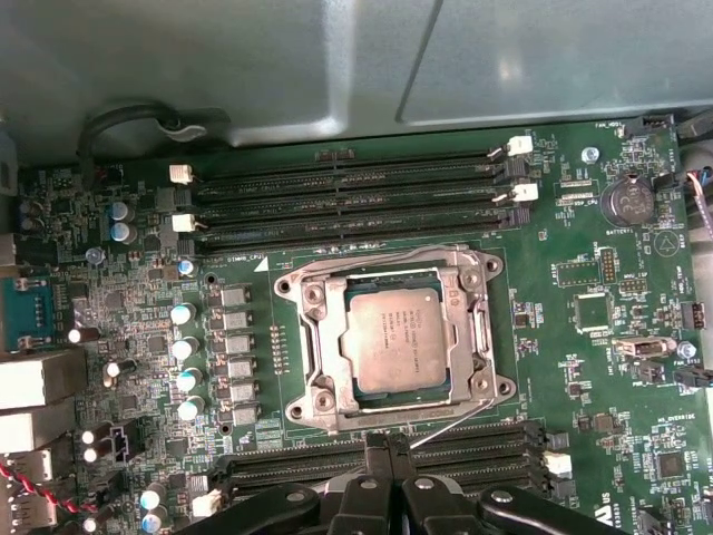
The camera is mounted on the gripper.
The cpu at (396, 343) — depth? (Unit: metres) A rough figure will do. Depth: 0.19 metres.
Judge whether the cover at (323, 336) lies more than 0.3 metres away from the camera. no
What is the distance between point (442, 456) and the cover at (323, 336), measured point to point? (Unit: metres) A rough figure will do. About 0.07 metres apart.
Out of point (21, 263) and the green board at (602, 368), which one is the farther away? The green board at (602, 368) is farther.
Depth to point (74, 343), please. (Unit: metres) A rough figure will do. The camera is 0.19 metres from point (74, 343).
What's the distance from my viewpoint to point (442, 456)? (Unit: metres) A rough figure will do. The camera is 0.19 metres from point (442, 456).
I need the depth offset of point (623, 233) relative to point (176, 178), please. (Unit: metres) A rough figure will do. Around 0.03 metres, I think.
